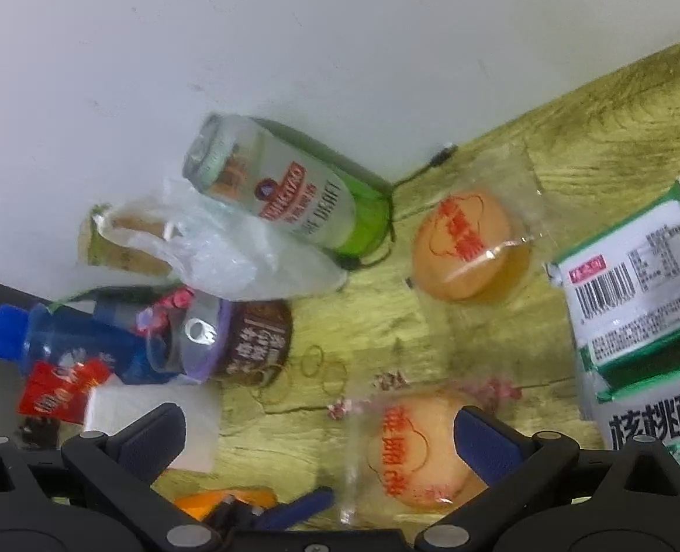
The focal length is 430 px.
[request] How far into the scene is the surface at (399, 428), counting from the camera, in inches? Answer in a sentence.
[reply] The surface at (399, 428) has a depth from the camera of 9in.
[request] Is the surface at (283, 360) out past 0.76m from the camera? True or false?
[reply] False
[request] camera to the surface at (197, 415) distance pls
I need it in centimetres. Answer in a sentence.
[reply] Along the camera's viewing axis, the surface at (197, 415) is 47cm out.
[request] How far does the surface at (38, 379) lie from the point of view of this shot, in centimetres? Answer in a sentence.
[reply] The surface at (38, 379) is at a depth of 48cm.
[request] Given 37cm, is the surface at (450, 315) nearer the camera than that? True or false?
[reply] True
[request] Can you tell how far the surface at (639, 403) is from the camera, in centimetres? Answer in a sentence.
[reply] In camera coordinates, the surface at (639, 403) has a depth of 14cm.
